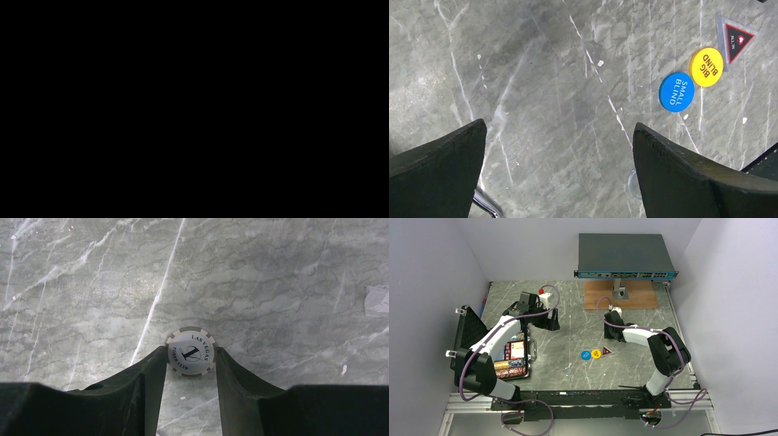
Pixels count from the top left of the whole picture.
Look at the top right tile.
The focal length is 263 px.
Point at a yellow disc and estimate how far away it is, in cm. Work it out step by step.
Pixel: (706, 66)
Edges: (706, 47), (706, 87)
Span in the image = 87 − 47 = 40 px
True span ≈ 5.1 cm
Depth = focal length × true span ÷ span in the image = 263 × 5.1 ÷ 40 = 33.5 cm
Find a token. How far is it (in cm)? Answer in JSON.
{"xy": [736, 40], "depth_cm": 33.2}
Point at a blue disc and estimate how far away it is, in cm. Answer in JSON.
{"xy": [676, 91], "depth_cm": 32.3}
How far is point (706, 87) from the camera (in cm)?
34.3
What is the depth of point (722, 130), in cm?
36.5
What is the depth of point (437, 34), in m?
0.238
